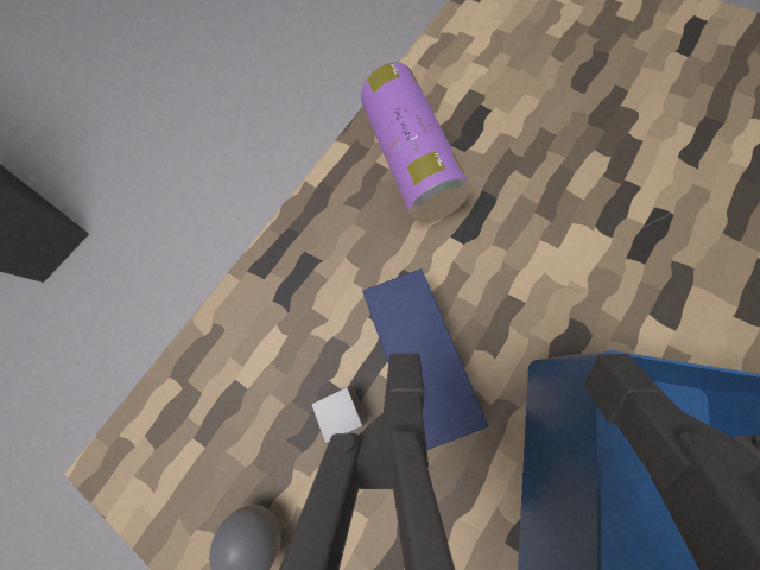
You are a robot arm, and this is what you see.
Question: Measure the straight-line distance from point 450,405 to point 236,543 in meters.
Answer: 0.155 m

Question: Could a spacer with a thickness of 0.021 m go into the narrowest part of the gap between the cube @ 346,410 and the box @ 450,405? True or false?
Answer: true

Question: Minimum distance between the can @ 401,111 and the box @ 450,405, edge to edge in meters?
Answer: 0.047 m

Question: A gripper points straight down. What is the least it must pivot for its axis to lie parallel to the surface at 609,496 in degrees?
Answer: 90 deg

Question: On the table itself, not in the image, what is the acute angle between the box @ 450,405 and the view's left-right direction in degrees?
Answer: 70 deg

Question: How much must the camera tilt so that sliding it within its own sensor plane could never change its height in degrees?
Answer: 17 deg

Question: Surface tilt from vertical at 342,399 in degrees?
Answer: 90 deg

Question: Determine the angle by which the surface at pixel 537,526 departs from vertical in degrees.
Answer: 0 deg

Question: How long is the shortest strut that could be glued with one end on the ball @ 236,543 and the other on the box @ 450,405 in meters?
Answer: 0.107 m

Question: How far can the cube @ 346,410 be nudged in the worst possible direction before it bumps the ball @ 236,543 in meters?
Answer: 0.059 m

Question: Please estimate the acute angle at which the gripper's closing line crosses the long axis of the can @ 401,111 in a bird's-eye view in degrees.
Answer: 70 deg

